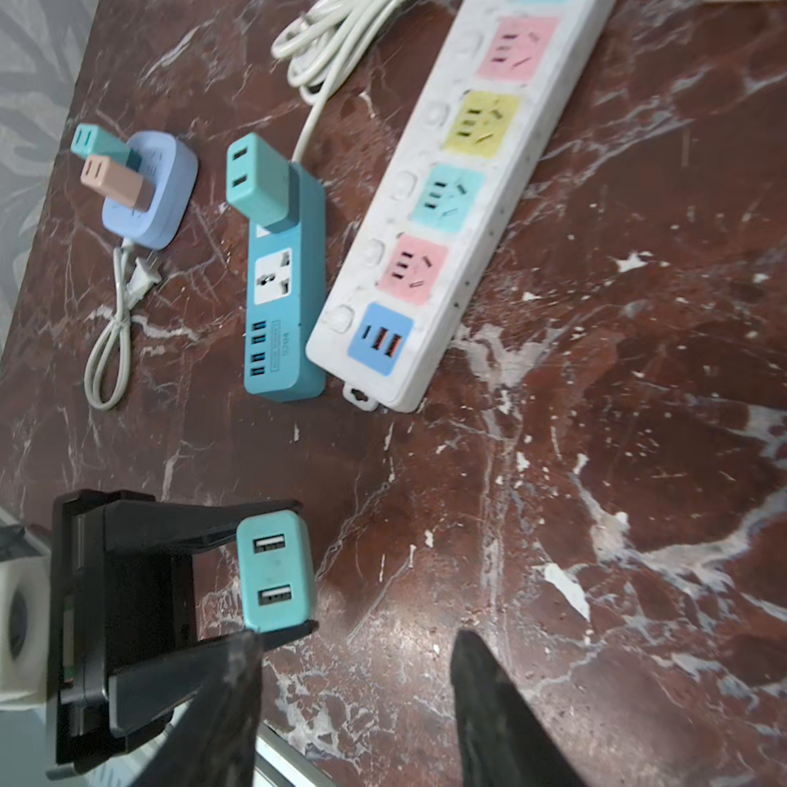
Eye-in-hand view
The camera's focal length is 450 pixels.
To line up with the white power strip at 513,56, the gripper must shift right.
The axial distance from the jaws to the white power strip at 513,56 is 24 cm.
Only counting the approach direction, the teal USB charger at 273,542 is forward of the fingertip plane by 7 cm.
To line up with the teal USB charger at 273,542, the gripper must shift left.
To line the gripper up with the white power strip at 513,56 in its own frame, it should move 10 cm right and 13 cm up.
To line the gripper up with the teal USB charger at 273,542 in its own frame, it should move 3 cm left and 4 cm down.
